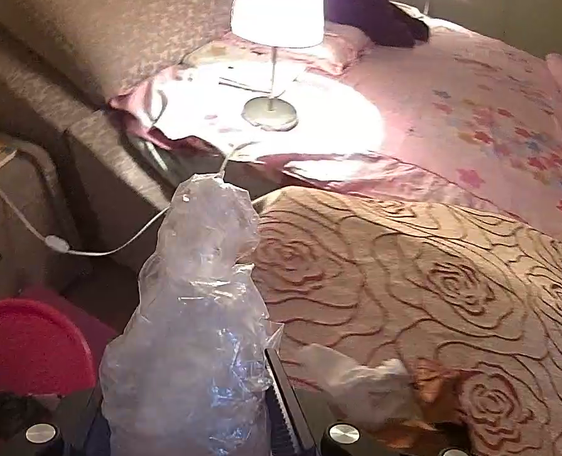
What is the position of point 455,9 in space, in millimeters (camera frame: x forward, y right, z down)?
(2649, 1570, -1835)

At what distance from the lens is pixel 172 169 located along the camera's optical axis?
747 millimetres

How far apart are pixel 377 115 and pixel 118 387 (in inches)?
31.73

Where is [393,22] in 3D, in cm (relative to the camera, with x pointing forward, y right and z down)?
(123.3, 44.4, -74.2)

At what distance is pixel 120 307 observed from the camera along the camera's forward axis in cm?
92.0

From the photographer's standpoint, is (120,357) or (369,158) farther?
(369,158)

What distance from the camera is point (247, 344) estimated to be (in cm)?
9.7

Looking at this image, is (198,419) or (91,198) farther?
(91,198)

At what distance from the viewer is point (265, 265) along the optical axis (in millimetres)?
275

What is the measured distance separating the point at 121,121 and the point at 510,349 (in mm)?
810

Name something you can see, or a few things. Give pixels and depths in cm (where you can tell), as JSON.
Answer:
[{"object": "crumpled clear plastic bag", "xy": [196, 332]}, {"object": "white wad", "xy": [353, 376], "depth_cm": 19.5}, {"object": "rose-patterned bedspread", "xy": [510, 326], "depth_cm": 25.8}]

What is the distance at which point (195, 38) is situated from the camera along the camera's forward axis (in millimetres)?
952

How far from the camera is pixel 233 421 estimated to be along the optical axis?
86 mm

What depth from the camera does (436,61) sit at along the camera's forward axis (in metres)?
1.179

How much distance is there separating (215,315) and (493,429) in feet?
0.709

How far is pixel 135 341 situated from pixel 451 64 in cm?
140.7

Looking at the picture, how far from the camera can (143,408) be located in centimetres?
7.9
